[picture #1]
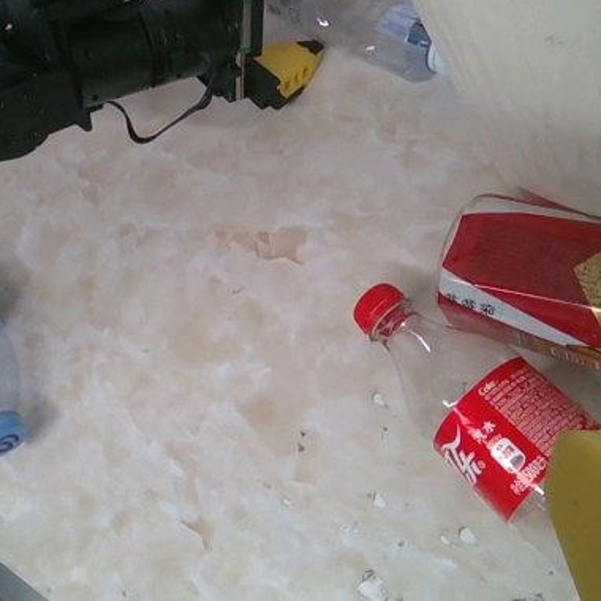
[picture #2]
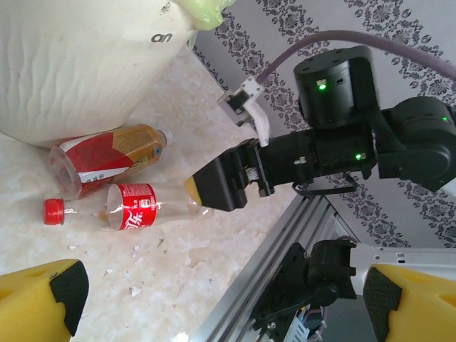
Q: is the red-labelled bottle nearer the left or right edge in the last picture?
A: Left.
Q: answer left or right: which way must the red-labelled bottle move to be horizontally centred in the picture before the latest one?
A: Left.
